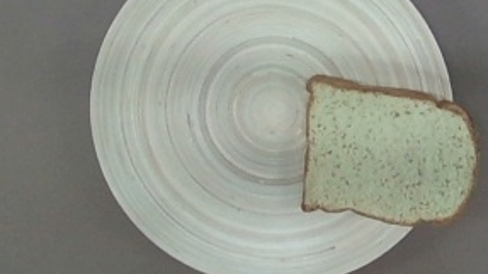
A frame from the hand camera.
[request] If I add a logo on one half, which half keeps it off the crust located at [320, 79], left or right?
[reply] left
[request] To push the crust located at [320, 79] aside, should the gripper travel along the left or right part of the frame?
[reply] right
